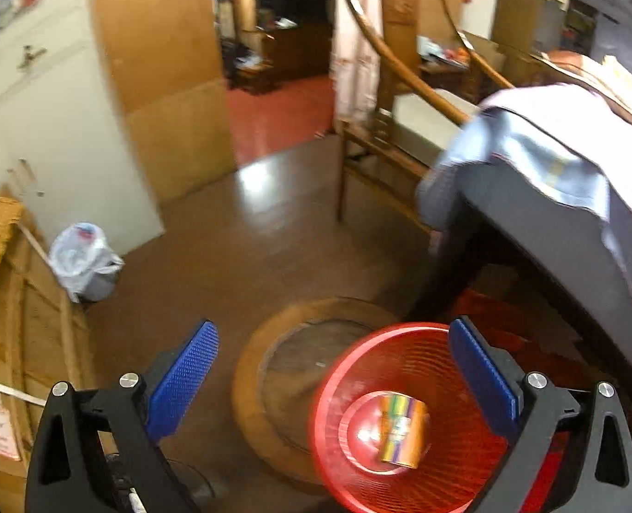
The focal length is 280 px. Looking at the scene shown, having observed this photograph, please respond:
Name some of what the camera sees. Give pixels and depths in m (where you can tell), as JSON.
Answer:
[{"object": "wooden chair", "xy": [398, 98]}, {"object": "red mesh bin", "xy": [347, 466]}, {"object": "small bagged bin", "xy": [84, 264]}, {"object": "round wooden stool", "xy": [287, 360], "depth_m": 0.429}]

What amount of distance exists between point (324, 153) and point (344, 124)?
2.258ft

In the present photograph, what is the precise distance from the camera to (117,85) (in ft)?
2.75

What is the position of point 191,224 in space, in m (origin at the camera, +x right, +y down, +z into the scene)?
(-0.554, -0.137, 1.168)

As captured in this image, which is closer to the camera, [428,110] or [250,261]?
[428,110]

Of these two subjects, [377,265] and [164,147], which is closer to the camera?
[377,265]

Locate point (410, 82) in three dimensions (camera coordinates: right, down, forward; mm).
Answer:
(213, -400, 538)

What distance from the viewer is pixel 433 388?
332 mm

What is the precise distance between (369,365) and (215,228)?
1.01m

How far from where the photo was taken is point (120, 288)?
0.94 metres

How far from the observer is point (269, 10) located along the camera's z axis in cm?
239.3

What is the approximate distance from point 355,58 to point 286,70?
1.68 m

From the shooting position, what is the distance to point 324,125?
1.97 meters

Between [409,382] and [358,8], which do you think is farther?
[358,8]

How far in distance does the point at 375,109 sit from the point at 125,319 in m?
1.08

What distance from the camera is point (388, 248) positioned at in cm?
107.1

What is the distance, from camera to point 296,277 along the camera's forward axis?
994 mm

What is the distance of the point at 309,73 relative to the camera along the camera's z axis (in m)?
2.86
